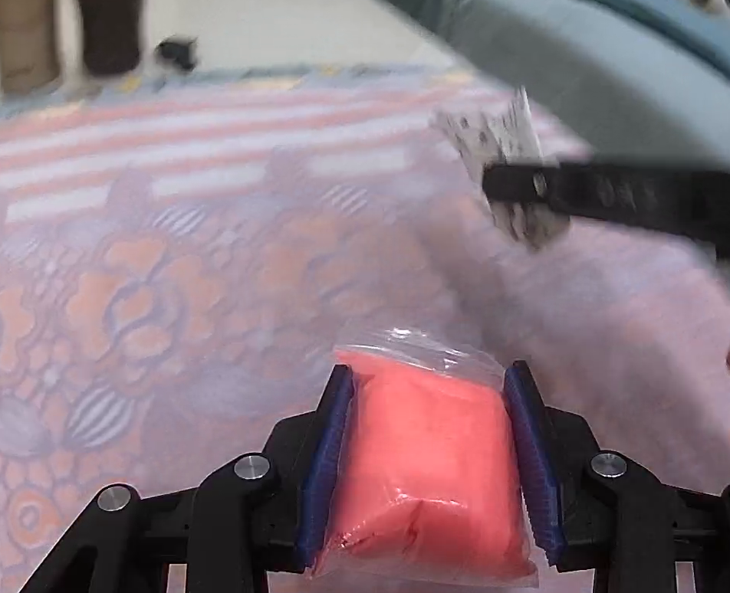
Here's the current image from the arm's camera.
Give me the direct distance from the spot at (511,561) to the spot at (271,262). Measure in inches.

7.4

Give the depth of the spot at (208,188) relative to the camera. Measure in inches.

10.7

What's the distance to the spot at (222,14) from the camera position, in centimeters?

51.4

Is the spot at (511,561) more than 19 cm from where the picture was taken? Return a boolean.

False

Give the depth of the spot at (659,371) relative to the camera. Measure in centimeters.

22.7

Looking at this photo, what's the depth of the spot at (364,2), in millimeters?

647

